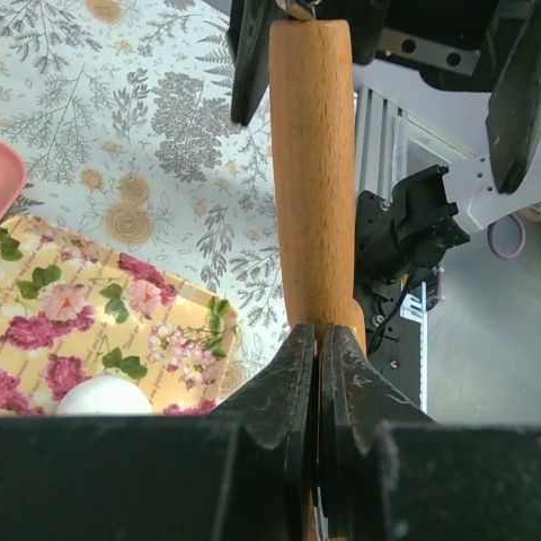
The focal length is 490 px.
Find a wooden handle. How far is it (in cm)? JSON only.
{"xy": [309, 45], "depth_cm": 11.5}
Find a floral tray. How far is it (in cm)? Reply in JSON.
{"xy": [60, 312], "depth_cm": 39.3}
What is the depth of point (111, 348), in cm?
40.2
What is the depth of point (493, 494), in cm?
3.0
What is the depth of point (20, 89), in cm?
45.7
